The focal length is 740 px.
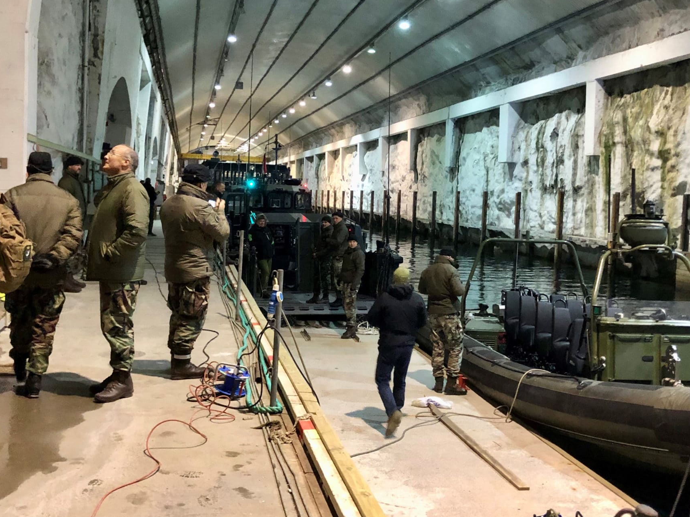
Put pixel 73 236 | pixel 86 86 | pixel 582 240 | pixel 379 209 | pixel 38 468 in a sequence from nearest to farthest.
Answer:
pixel 38 468
pixel 73 236
pixel 86 86
pixel 582 240
pixel 379 209

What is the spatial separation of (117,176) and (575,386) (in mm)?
4205

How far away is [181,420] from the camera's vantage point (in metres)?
4.66

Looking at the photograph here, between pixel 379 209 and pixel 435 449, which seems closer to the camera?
pixel 435 449

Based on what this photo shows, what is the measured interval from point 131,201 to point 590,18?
16645mm

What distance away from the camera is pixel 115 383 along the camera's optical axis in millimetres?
4996

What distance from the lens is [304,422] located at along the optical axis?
4.66 metres

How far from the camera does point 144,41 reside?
68.2 feet

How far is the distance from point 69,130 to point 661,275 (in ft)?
46.9

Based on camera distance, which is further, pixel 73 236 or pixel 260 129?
pixel 260 129

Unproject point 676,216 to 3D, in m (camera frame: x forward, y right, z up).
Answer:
(17.28, 7.75, 0.99)

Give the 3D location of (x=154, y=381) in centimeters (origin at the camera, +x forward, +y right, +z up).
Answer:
(549, -141, -92)

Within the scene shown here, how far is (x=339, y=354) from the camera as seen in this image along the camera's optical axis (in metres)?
9.84

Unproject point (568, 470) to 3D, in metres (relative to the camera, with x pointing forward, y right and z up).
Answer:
(5.84, 1.77, -1.68)

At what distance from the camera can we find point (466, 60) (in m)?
25.3

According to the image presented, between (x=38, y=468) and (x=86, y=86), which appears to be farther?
(x=86, y=86)

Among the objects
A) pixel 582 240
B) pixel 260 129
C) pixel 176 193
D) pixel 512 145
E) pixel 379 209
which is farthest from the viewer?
pixel 260 129

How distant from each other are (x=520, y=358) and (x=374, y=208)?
3385 centimetres

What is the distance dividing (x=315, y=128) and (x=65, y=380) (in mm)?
46849

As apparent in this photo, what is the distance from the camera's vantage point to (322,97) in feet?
131

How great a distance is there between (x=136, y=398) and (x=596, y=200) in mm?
17469

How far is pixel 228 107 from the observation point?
44.4 m

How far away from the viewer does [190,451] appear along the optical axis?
4152mm
